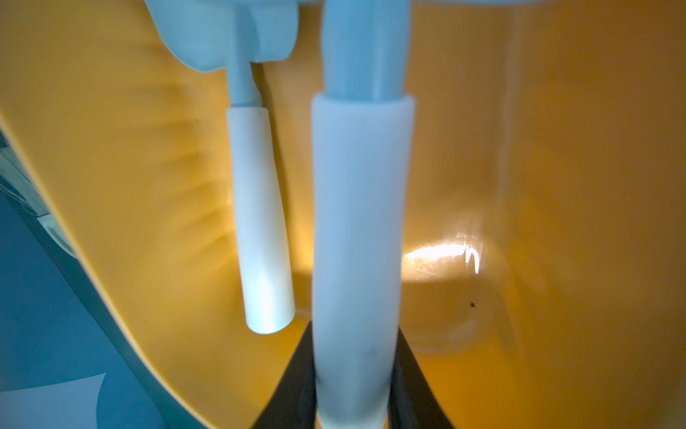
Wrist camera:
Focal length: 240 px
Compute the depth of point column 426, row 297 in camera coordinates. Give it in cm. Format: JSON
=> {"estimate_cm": 11.5}
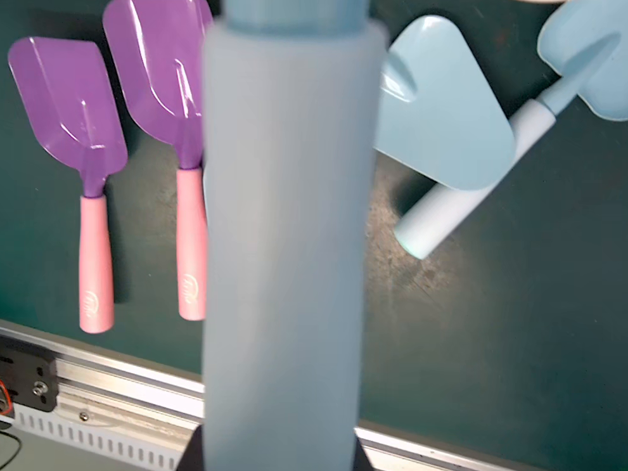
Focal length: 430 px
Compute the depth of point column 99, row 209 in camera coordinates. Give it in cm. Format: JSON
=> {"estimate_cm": 28.7}
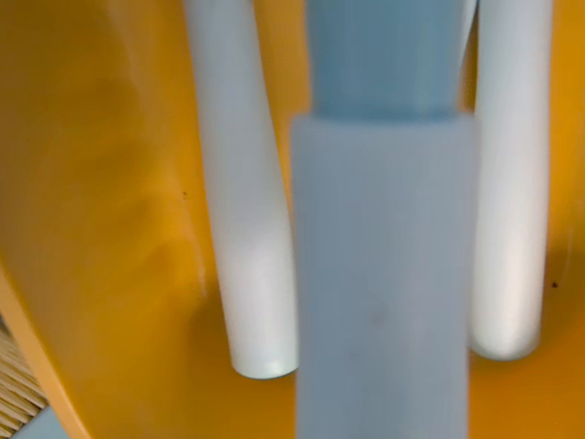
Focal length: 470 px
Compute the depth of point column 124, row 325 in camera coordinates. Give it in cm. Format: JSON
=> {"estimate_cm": 14.9}
